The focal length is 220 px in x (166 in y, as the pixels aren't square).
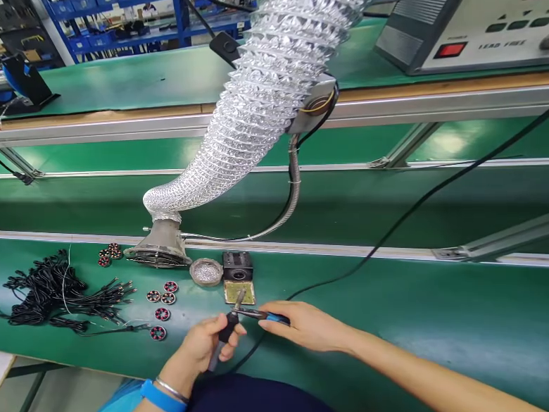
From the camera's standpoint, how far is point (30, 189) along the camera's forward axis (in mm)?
736

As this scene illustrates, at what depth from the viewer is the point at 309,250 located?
71.1cm

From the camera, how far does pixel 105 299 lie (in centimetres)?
45.5

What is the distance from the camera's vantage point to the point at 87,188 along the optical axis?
91.9 cm

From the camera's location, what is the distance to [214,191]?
356 mm

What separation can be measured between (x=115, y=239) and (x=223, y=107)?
666 mm

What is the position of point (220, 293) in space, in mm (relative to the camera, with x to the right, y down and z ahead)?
(-128, 304, 582)

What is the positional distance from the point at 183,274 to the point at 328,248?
41.5 centimetres

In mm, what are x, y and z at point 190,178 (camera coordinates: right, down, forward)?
(-120, -58, 333)

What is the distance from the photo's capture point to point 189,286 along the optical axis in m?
0.57

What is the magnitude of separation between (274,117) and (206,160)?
0.333 ft

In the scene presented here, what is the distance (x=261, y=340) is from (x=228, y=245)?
0.29 m

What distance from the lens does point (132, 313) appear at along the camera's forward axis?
47.7 centimetres

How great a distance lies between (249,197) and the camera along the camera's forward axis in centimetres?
88.9

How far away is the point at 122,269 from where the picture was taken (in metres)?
0.55

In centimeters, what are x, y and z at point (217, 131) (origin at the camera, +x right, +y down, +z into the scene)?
(-6.0, -11.3, 25.5)

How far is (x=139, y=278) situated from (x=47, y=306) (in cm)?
25.9
